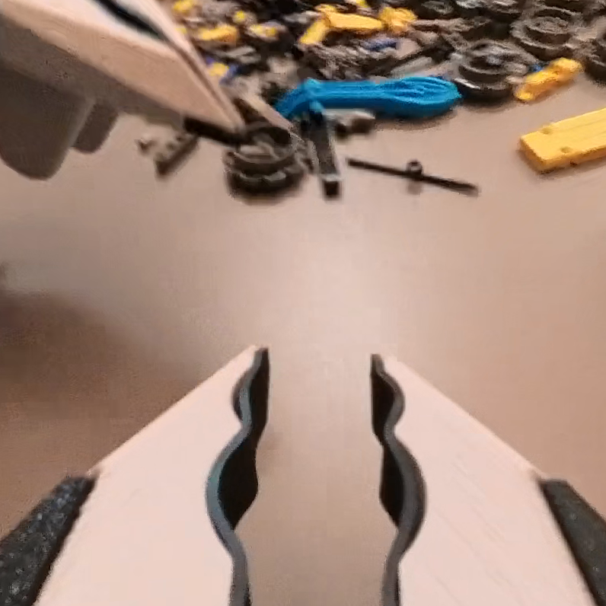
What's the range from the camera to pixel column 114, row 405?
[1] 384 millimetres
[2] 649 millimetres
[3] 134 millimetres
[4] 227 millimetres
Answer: 4
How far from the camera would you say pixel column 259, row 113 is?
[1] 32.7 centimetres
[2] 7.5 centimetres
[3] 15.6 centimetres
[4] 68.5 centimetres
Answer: 1
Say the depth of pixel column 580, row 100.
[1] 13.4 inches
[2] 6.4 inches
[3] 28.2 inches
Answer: 1
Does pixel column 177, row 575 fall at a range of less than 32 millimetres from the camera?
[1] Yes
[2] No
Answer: 2
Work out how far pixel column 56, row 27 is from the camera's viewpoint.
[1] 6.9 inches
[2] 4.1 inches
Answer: 1
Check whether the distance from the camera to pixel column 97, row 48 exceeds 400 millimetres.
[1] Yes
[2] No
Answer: 2
